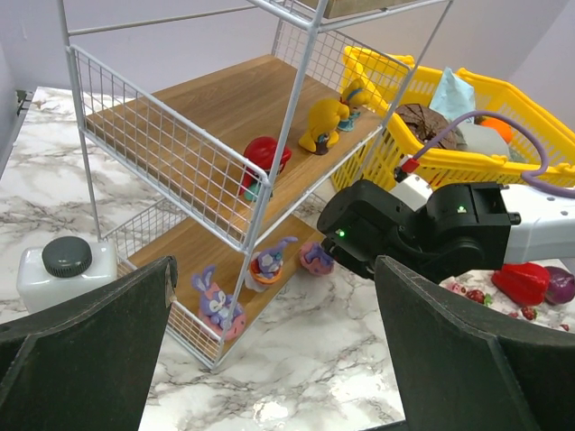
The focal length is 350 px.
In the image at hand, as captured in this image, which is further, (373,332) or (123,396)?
(373,332)

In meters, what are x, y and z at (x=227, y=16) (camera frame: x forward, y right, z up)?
(0.705, -0.121, 0.397)

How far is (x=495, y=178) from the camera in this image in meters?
0.549

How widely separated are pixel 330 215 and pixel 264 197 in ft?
0.510

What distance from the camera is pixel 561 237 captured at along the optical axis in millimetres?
299

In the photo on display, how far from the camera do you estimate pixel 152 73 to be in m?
0.753

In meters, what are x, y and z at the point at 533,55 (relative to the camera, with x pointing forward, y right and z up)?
(0.922, 0.649, 0.422)

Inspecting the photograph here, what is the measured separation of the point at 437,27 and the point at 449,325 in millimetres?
410

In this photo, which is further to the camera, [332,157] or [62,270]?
[332,157]

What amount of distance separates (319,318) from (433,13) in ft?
2.373

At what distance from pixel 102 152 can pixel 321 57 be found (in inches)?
20.16

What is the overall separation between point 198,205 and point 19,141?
0.507 meters

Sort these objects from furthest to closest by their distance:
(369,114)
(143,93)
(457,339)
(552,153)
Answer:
(552,153)
(369,114)
(143,93)
(457,339)

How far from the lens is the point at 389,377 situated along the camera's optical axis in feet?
1.618

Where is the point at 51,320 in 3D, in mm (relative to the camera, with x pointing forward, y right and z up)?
(81, -55, -24)

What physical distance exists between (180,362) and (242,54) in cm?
62.8

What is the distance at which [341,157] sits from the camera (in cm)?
38.2

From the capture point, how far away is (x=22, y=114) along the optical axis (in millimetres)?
655

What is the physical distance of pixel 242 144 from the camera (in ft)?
1.132

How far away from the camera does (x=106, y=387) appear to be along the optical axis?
9.3 centimetres

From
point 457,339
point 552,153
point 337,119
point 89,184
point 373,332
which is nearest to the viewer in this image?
point 457,339

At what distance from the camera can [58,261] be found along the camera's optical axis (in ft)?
0.953

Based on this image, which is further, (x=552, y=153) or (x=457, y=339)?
(x=552, y=153)
